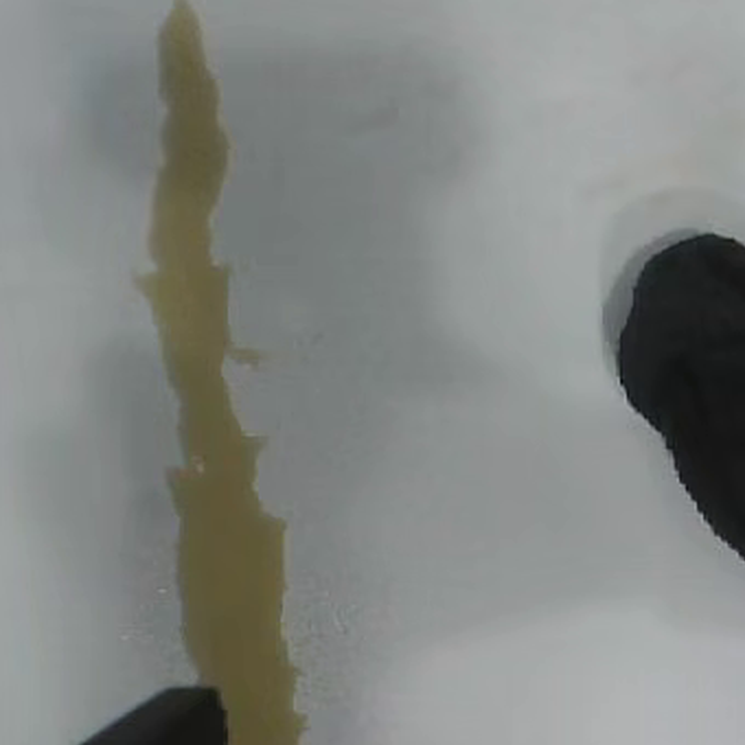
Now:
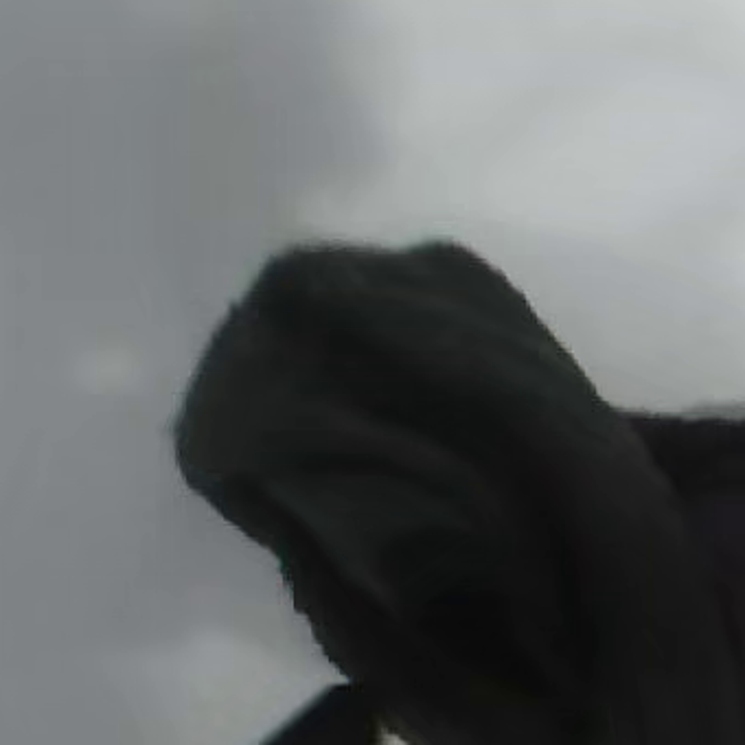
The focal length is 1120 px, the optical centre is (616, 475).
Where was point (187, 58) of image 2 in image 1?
[321, 222]
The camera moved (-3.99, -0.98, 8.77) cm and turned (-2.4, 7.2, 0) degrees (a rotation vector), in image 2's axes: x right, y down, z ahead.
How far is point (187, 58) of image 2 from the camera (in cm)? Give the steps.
Match in image 1: (321, 222)
Lens distortion: small
Corrected for the turn = (321, 222) rotated by (2.4, -7.2, 0) degrees = (160, 160)
Shift in y = 160 - 58 = 102 px
Pixels from centre = 160 - 475 = -315 px
Depth = (focal length * move down - pixels from centre * move ahead) / shift = (1120 * (-0.98) - (-315) * 8.77) / 102 = (-1097.6 - (-2762.55)) / 102 = 1664.95 / 102 = 16.3 cm
